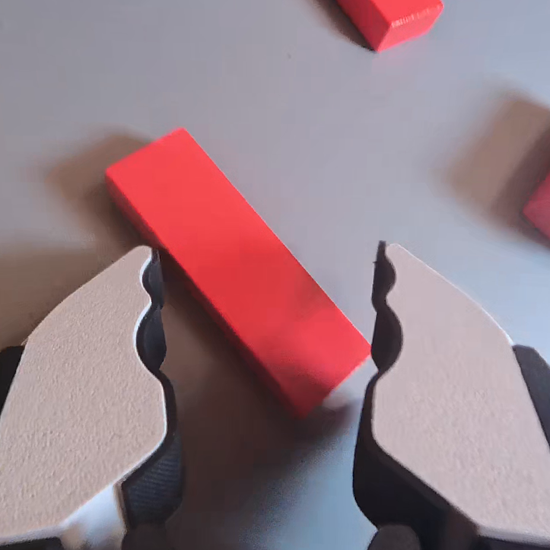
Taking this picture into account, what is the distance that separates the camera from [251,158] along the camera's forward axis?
0.167 m

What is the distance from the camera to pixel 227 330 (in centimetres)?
13.6

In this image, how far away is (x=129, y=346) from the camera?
90mm

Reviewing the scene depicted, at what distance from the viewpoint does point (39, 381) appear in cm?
8.3

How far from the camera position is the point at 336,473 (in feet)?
0.457

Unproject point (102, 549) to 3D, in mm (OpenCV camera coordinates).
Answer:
(-24, 38, 66)

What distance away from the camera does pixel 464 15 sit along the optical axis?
0.212m

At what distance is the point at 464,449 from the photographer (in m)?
0.071

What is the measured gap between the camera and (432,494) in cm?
6.5

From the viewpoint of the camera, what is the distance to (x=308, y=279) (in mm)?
140

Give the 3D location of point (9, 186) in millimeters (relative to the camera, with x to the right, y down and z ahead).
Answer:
(-81, -27, 147)

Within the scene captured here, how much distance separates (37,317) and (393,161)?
13.2cm

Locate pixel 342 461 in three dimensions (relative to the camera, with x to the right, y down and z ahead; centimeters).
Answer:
(2.0, 5.5, 14.1)
